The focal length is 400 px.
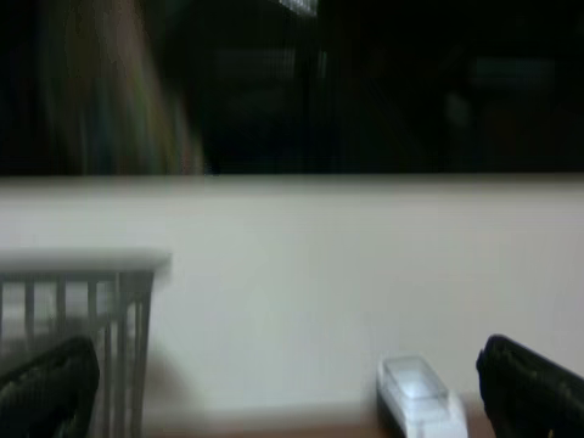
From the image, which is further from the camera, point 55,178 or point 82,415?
point 55,178

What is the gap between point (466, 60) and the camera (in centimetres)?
72.5

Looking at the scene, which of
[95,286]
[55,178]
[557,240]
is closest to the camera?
[95,286]

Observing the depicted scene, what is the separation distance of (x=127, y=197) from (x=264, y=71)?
1.015ft

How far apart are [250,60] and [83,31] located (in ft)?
0.90

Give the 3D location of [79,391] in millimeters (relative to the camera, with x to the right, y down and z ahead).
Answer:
(-48, 39, 88)

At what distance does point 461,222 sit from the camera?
67.5 cm

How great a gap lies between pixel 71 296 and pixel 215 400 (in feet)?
0.98

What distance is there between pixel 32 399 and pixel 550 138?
0.88m

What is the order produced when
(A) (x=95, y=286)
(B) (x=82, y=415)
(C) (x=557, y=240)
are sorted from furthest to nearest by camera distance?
(C) (x=557, y=240) > (A) (x=95, y=286) > (B) (x=82, y=415)

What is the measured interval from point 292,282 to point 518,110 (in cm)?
53.2

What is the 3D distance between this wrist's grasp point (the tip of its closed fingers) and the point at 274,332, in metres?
0.56

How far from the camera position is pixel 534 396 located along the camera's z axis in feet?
0.23

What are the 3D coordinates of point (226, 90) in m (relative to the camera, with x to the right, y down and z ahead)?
(-0.110, -0.216, 0.663)

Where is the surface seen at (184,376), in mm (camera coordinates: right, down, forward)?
(-170, 248, 616)

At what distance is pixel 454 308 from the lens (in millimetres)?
671

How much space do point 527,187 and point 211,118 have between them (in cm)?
55.8

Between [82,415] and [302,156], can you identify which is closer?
[82,415]

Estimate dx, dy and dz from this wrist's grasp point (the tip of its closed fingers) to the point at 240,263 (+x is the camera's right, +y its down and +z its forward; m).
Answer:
(-0.080, 0.037, 0.535)

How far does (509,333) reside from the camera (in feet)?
2.24

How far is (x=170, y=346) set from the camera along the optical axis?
614 millimetres

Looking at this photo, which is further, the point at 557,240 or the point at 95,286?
the point at 557,240

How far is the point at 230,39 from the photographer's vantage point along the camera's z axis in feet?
2.18

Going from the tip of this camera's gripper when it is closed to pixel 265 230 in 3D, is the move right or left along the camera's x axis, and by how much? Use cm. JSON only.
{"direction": "left", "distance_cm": 4.0}

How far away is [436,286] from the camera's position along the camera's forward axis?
0.67 m

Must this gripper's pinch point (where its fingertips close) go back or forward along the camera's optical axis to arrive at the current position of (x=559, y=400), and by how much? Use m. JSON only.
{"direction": "back", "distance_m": 0.028}

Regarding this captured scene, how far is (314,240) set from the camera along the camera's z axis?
0.65 m
